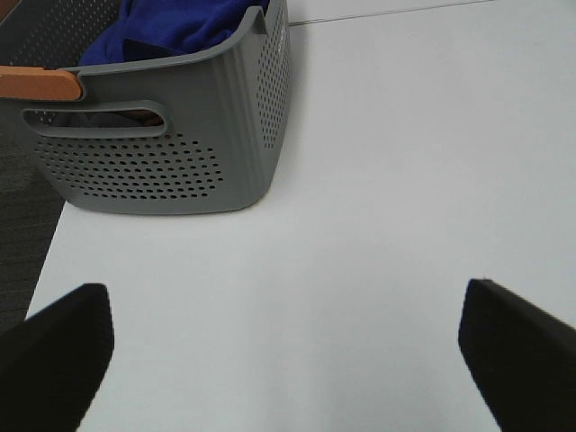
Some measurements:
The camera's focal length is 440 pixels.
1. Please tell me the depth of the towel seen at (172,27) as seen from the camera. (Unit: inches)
Around 21.8in.
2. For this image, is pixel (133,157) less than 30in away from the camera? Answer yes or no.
Yes
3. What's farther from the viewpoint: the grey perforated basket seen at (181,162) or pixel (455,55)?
The more distant is pixel (455,55).
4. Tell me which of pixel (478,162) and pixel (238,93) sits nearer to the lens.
Pixel (238,93) is the nearer one.
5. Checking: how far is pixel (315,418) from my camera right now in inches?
Approximately 13.0in.
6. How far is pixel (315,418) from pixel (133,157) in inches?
About 10.2in, straight-line.
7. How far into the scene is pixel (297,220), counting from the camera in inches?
Estimated at 17.7in.
